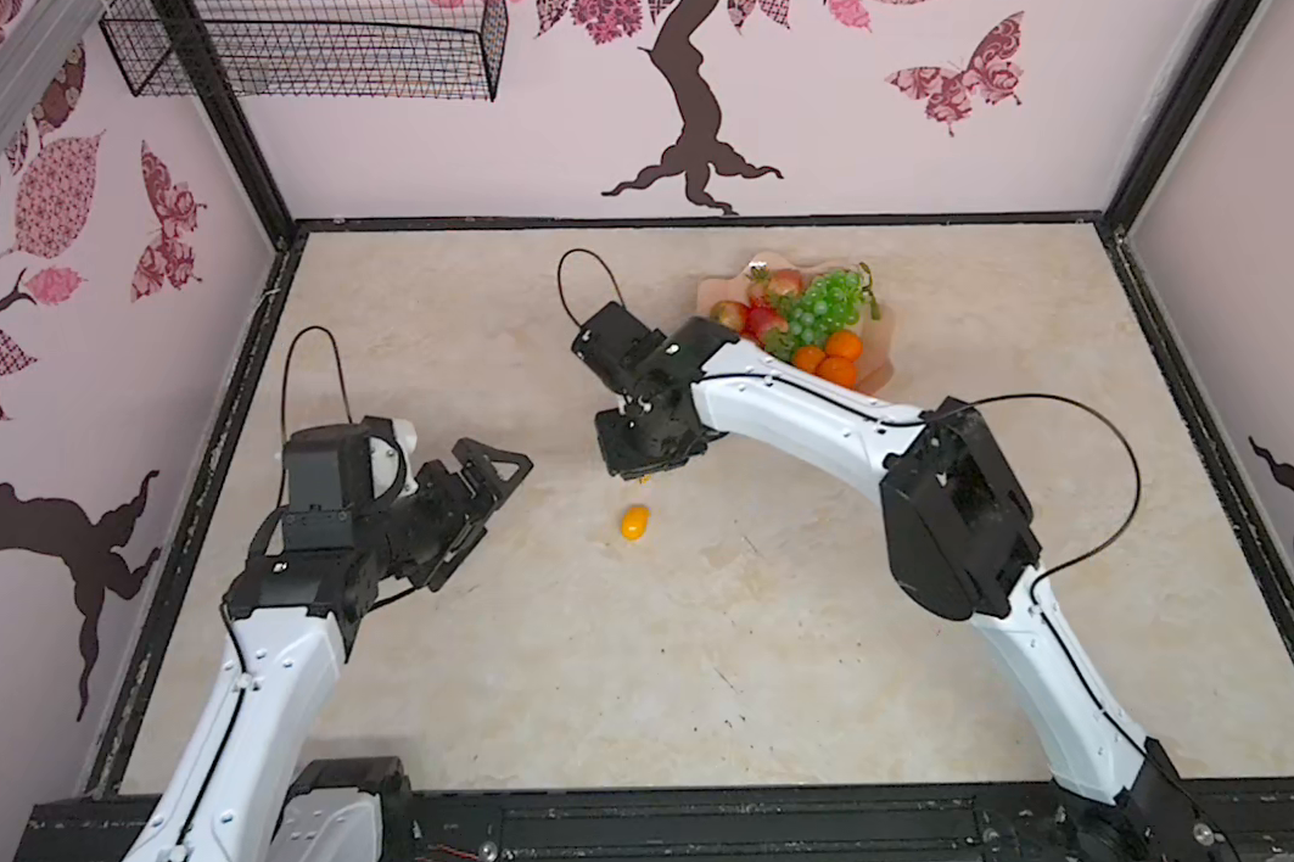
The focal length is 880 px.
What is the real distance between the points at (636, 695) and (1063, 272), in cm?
77.3
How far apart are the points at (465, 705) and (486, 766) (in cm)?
6.1
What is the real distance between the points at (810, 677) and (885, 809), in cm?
12.5
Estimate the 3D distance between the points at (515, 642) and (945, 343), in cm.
61.9
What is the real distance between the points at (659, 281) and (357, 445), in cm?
57.7
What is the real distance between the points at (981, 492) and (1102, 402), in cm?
53.1
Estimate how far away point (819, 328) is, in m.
1.057
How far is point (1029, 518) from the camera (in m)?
0.618
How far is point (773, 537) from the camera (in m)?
0.944
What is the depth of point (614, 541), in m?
0.934
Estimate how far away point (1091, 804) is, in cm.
65.6
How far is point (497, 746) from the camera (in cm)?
81.8
